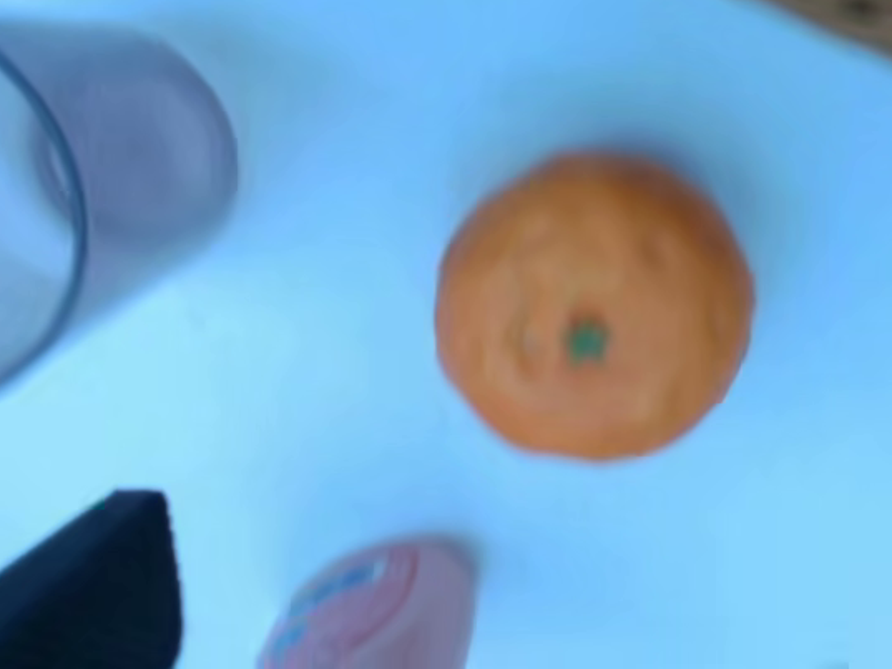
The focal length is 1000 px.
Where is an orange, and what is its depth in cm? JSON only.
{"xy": [595, 304], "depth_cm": 20.3}
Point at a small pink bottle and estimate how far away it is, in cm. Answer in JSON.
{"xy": [372, 603], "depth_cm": 24.9}
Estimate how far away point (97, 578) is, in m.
0.100
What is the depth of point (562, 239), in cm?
20.4
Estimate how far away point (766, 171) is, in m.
0.266
